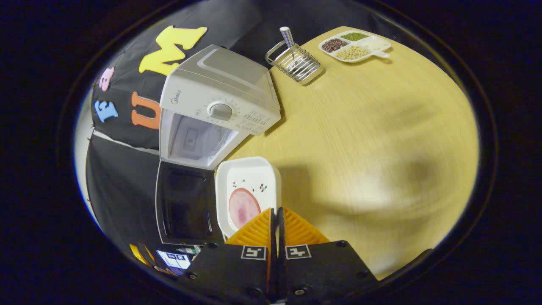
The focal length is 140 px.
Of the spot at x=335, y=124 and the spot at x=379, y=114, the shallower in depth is the spot at x=379, y=114.
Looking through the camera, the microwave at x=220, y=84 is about 7.2 in away.
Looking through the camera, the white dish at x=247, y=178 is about 8.1 in away.
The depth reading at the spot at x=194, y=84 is 6.0 in.
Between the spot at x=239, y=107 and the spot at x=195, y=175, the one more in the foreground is the spot at x=239, y=107.
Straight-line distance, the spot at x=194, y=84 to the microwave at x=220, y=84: 1.8 in.
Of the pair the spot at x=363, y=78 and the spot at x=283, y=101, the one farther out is the spot at x=283, y=101.
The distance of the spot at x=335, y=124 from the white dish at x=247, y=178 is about 6.6 in.
